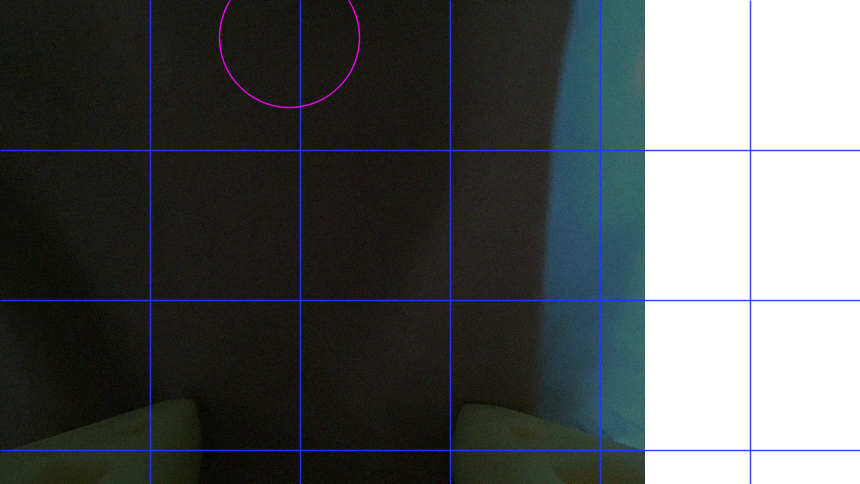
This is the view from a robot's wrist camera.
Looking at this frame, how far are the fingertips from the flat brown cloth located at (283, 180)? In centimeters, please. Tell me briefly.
About 4.5 cm straight-line.
